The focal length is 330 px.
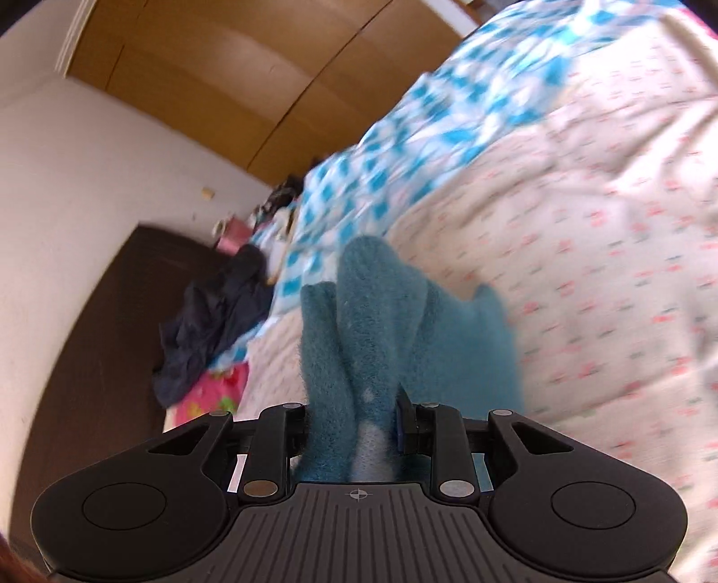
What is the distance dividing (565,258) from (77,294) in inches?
57.25

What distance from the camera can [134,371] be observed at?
918 millimetres

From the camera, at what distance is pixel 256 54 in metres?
1.46

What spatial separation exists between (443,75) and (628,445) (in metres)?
0.90

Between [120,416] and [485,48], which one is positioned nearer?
[485,48]

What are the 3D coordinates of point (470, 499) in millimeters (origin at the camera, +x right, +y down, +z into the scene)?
(20, 36, 54)

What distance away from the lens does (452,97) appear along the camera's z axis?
582 mm

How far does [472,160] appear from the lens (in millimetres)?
427

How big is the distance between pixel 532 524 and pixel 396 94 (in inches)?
84.12

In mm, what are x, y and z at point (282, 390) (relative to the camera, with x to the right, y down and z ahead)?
(-144, 145, 582)

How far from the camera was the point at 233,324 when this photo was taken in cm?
83.2

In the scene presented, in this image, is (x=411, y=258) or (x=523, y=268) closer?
(x=523, y=268)

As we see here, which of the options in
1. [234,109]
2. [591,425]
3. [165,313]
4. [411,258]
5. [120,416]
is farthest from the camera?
[234,109]

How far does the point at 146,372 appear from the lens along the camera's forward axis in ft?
3.08

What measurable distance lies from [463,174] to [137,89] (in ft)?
7.64

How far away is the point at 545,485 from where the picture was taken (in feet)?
0.17

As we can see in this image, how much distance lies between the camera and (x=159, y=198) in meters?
1.48

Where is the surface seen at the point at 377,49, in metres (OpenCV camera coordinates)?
(0.091, -1.495, 1.486)

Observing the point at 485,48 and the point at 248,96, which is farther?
the point at 248,96

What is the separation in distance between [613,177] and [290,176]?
168.9 cm

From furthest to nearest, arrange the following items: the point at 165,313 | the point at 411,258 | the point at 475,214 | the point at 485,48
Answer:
1. the point at 165,313
2. the point at 485,48
3. the point at 411,258
4. the point at 475,214

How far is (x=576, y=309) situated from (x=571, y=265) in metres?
0.04

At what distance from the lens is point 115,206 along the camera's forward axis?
1243 millimetres
